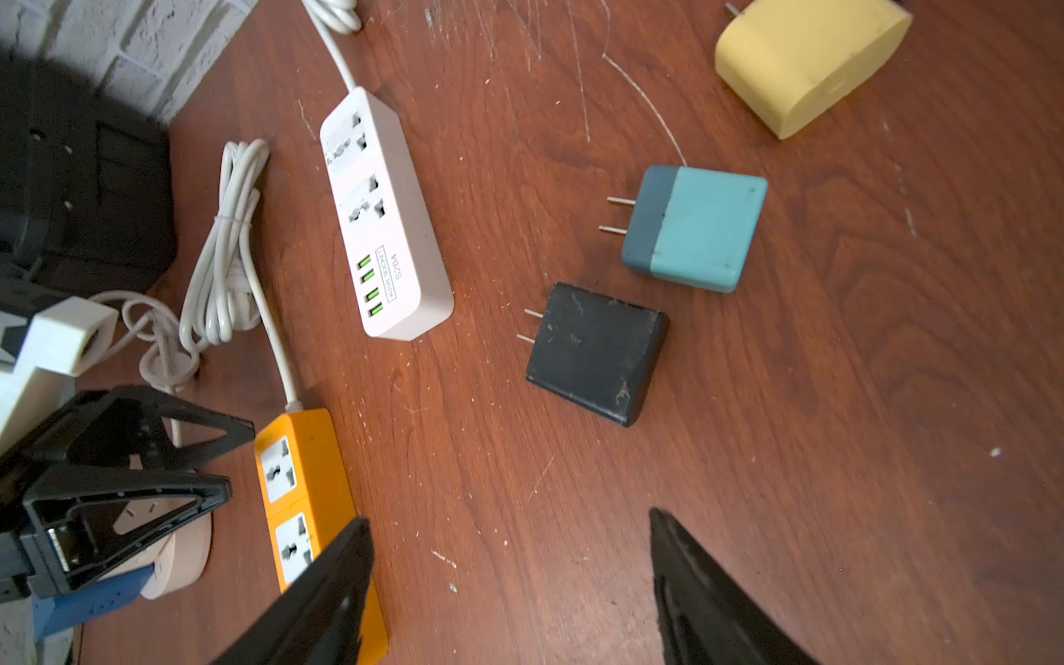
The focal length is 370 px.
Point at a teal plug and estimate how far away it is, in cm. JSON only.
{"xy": [693, 228], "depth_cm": 14.4}
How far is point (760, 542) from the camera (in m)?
0.15
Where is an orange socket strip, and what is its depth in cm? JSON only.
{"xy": [322, 438], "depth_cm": 26.5}
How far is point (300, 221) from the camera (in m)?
0.32
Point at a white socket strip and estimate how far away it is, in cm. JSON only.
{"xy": [383, 219], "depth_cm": 22.3}
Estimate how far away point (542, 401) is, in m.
0.20
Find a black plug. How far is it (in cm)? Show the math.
Position in the image: (596, 353)
Endpoints: (537, 334), (652, 373)
Size in the image = sqrt((652 - 537)^2 + (373 - 334)^2) = 121 px
Real size: about 5.1 cm
Distance = focal length * real size / size in the image = 370 * 5.1 / 121 = 15.6 cm
